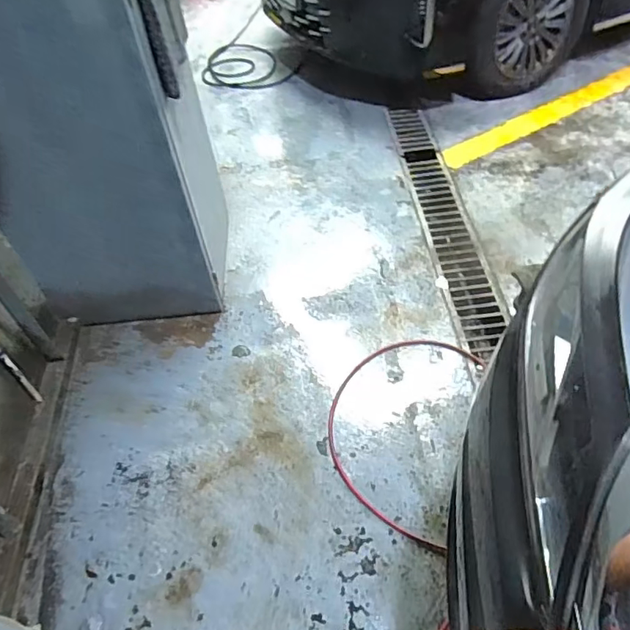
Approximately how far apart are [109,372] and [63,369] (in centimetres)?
15.1

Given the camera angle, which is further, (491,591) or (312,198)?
(312,198)

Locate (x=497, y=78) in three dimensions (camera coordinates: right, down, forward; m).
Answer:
(0.886, -1.131, 2.610)

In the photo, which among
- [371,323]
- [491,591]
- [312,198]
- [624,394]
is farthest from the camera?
[312,198]

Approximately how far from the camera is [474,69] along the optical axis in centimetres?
259.7

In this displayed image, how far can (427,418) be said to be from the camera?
5.252ft

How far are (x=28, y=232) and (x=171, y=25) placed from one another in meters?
0.79

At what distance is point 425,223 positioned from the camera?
2.22 meters

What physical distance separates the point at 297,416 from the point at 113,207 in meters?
0.90

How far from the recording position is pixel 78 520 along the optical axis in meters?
1.48

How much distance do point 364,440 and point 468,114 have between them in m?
1.81

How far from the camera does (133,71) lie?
4.744 feet

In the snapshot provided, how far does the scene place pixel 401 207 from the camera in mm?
2282

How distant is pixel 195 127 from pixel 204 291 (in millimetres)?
550

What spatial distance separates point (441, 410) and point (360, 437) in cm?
26.6

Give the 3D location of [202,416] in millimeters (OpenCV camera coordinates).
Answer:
(-355, 331, 1707)

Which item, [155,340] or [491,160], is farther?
[491,160]

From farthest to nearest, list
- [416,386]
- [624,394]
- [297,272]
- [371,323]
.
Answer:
[297,272] > [371,323] > [416,386] > [624,394]

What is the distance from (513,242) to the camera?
2.08m

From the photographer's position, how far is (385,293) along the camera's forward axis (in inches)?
78.06

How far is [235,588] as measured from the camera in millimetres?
1341

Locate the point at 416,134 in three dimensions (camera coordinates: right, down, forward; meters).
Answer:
(0.488, -0.848, 2.577)

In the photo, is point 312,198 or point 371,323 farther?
point 312,198
